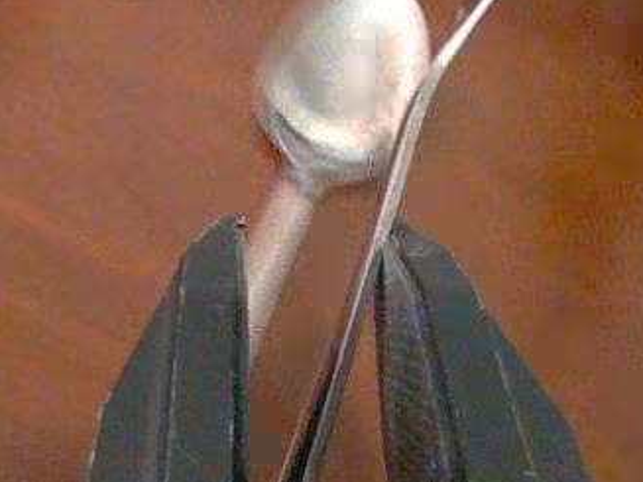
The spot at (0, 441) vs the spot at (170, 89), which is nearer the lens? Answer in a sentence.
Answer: Looking at the spot at (0, 441) and the spot at (170, 89), the camera sits closer to the spot at (0, 441).
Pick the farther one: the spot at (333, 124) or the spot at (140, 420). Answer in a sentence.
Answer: Depth comparison of the spot at (333, 124) and the spot at (140, 420): the farther is the spot at (333, 124).
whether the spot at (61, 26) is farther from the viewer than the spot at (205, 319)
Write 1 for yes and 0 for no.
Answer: 1
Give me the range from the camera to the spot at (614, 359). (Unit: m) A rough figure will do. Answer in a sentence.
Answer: The depth of the spot at (614, 359) is 0.19 m.
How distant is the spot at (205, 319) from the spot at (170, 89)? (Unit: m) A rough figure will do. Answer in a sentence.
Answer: The spot at (170, 89) and the spot at (205, 319) are 0.13 m apart.
